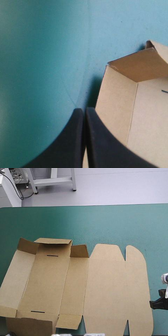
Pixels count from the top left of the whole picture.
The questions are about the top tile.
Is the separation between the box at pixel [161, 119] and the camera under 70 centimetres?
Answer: yes
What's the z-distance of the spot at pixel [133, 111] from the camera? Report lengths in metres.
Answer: 0.345 metres
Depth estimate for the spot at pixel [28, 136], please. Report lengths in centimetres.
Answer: 29.3 centimetres
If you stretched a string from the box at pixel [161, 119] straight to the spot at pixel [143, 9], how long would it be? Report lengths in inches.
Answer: 9.8 inches
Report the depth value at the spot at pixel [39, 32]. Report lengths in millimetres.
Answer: 330 millimetres
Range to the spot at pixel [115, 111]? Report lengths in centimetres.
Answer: 30.9 centimetres
